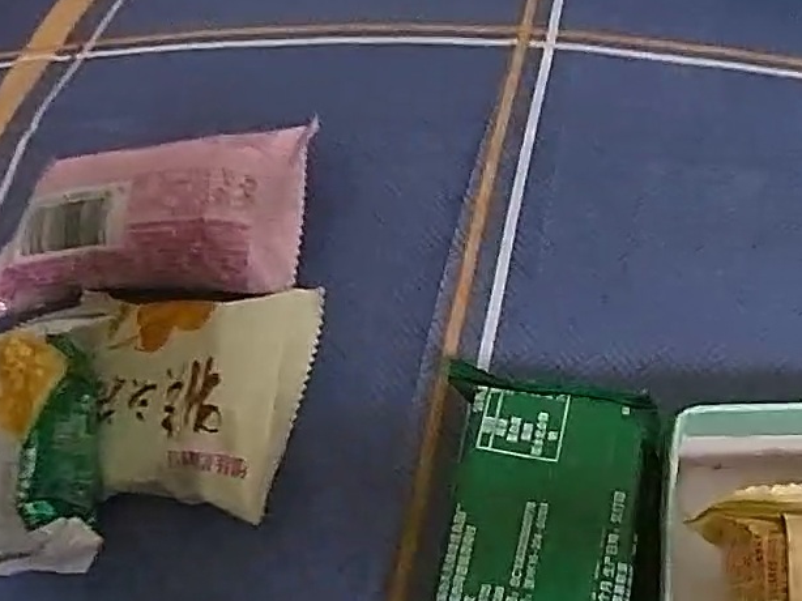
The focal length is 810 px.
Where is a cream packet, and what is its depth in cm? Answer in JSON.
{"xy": [201, 431], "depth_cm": 18.6}
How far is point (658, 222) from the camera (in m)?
0.229
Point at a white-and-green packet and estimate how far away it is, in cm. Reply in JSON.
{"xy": [5, 484], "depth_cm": 16.9}
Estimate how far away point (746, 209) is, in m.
0.230
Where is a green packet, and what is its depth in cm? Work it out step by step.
Pixel: (541, 549)
Endpoints: (446, 534), (636, 562)
Size in the image = sqrt((636 - 446)**2 + (562 - 534)**2) = 192 px
True size ~ 4.1 cm
Depth = focal length * true size / size in the image = 810 * 4.1 / 192 = 17.3 cm
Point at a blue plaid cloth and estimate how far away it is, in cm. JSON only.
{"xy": [756, 196], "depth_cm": 23.1}
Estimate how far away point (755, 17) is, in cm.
27.0
